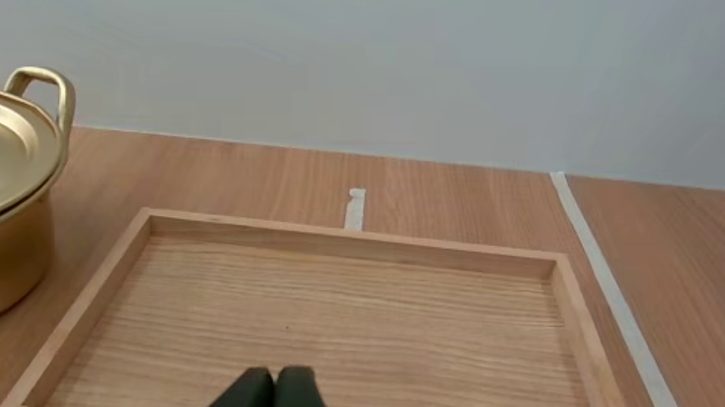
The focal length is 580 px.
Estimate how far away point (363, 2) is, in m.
0.412
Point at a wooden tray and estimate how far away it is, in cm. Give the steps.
Position in the image: (455, 354)
Endpoints: (53, 332), (620, 397)
Apparent size = sqrt((620 - 53)^2 + (397 - 332)^2) = 571 px
Physical size ≈ 25.9 cm
Distance = focal length * physical size / apparent size = 580 * 25.9 / 571 = 26.3 cm
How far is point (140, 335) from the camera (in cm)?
28.6
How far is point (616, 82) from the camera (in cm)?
43.2
